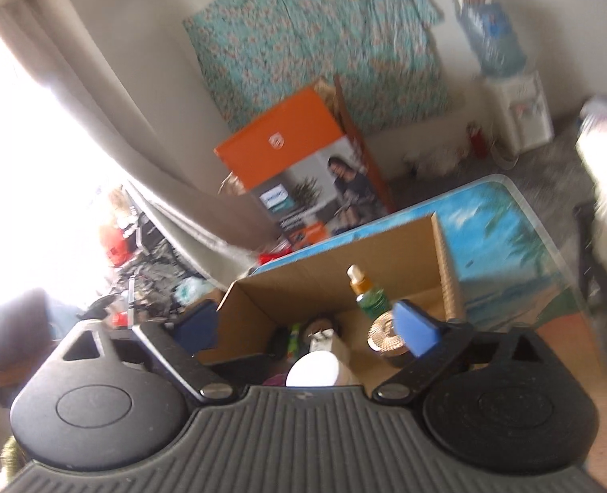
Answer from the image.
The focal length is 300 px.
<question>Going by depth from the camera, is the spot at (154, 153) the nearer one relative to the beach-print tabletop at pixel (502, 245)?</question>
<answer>nope</answer>
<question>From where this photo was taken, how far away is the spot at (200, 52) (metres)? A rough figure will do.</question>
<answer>1.46 m</answer>
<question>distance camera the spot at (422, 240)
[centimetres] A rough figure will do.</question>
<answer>33 cm</answer>
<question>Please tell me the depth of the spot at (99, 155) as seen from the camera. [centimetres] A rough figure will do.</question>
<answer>116 cm</answer>
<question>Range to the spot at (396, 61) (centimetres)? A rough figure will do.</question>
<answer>128 cm</answer>
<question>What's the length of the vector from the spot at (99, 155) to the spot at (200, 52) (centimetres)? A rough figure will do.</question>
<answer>87 cm</answer>
